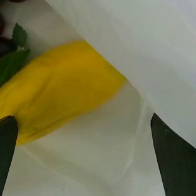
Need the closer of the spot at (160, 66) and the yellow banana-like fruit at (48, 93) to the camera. The spot at (160, 66) sits closer.
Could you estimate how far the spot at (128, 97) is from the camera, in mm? The depth is 180 millimetres.
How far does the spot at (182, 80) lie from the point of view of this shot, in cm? Close to 11.6 centimetres.
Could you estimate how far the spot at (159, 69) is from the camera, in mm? Roughly 118 millimetres.
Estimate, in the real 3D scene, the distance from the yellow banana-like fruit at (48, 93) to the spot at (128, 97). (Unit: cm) Around 6.0 centimetres, point to point.
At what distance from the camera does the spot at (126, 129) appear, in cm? About 18.7 centimetres.
